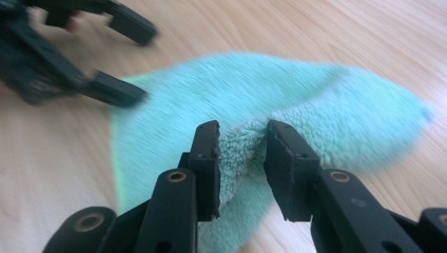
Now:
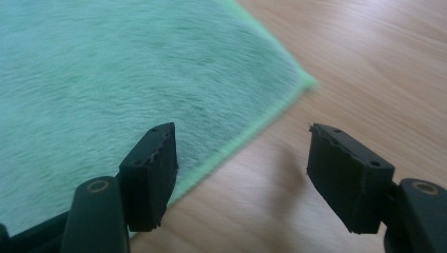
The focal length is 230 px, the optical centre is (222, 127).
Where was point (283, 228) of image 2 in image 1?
out of view
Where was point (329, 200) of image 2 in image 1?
on the gripper
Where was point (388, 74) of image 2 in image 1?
out of view
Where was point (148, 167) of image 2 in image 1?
on the gripper
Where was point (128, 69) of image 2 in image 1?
out of view
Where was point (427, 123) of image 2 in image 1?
out of view
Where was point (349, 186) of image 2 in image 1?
on the gripper
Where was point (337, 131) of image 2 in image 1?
on the gripper
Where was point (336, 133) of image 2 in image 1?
on the gripper
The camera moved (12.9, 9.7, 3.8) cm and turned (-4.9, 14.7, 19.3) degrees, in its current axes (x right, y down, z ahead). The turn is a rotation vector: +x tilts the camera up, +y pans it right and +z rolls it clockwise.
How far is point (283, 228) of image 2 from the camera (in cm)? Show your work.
Same point in image 1: out of view, so can't triangulate
Depth by eye ~ 10.1 cm
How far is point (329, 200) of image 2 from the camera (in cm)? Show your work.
Same point in image 1: it moves with the camera, so can't triangulate
Depth by eye ~ 8.0 cm
